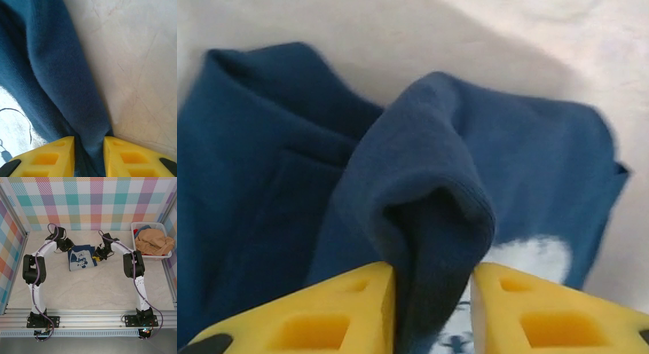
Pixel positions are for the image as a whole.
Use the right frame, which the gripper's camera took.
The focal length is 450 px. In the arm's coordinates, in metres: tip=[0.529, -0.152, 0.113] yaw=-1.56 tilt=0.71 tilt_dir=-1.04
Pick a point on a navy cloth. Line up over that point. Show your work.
Navy cloth: at (431, 184)
Spot straight below the gripper: (434, 286)
Offset right in the picture ≈ 0.001 m
Offset up in the picture ≈ 0.021 m
Picture right, in the arm's axes = (cos(yaw), sin(yaw)) = (cos(-1.56), sin(-1.56)) = (0.011, -1.000)
Picture up, in the arm's axes = (-sin(yaw), cos(yaw)) = (1.000, 0.011)
Move = offset right × picture right + offset up × picture up = 0.001 × (0.011, -1.000) + 0.021 × (1.000, 0.011) = (0.021, -0.001) m
New position = tip + move = (0.529, -0.152) + (0.021, -0.001) = (0.550, -0.153) m
Distance to move = √(0.021² + (-0.001)²) = 0.021 m
Lined up before the move (within 0.02 m)? 0.021 ≥ 0.02, so no
